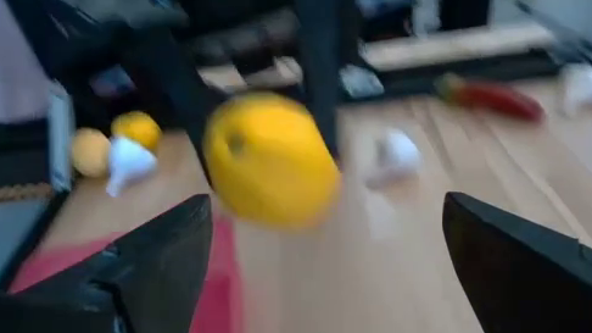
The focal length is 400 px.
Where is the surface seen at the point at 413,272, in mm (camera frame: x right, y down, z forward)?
(105, 94, 362)

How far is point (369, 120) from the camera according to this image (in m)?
0.554

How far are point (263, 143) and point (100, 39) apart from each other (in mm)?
117

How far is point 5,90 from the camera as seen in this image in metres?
2.253

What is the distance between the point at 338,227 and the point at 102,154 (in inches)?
13.02

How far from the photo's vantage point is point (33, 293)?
60 millimetres

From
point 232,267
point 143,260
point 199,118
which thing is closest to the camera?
point 143,260

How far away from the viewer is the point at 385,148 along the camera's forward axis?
1.509 feet

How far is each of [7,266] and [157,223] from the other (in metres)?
0.463

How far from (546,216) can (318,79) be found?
13.06 inches

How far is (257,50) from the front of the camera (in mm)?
205

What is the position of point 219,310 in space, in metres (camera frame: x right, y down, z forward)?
(-0.068, 0.128, 0.360)

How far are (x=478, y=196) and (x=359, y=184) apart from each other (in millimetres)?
123

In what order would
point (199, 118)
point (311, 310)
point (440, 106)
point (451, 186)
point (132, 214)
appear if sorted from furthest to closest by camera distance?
point (440, 106) > point (132, 214) > point (451, 186) > point (311, 310) > point (199, 118)

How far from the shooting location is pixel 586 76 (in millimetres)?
500

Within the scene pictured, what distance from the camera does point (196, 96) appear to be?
17.3 cm

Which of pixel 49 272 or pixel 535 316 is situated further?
pixel 49 272

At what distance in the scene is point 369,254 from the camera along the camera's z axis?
384 mm

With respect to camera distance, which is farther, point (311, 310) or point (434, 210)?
point (434, 210)

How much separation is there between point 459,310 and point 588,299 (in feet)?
0.976

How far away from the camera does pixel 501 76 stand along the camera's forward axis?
0.572 metres

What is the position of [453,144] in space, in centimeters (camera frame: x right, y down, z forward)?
(19.2, -2.7, 48.9)

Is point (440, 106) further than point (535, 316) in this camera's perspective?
Yes
